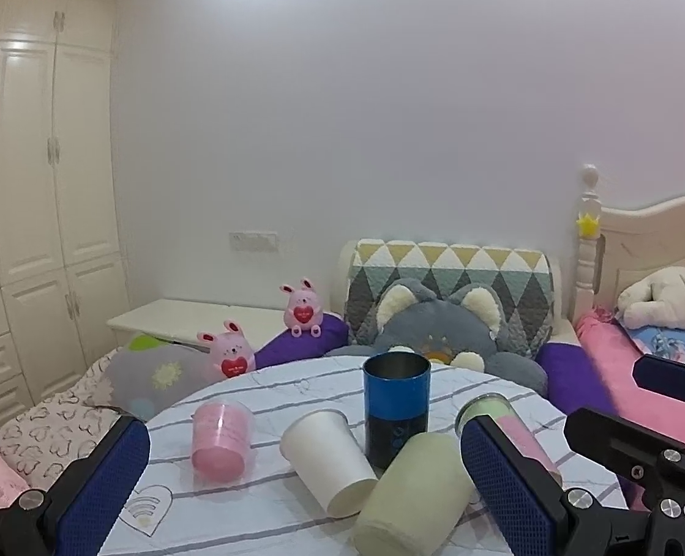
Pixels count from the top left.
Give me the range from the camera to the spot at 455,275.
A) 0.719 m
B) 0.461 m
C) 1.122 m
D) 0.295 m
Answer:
C) 1.122 m
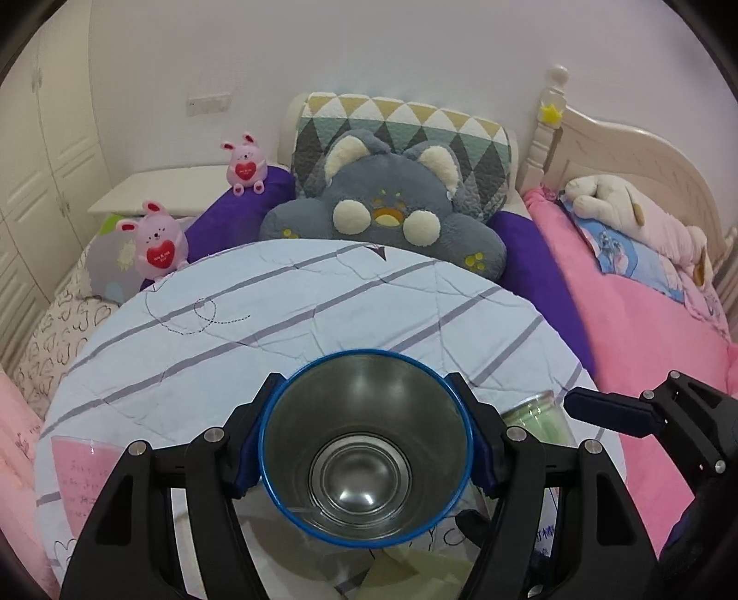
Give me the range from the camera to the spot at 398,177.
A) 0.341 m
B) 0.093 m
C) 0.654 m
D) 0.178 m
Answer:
C) 0.654 m
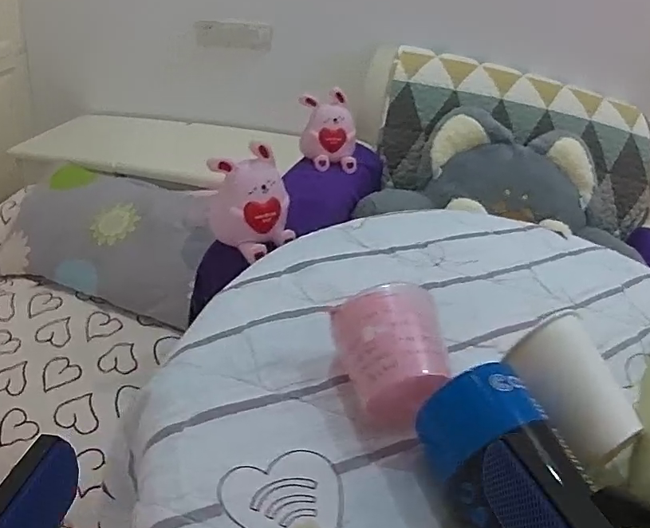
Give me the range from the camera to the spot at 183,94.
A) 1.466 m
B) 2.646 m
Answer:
A) 1.466 m
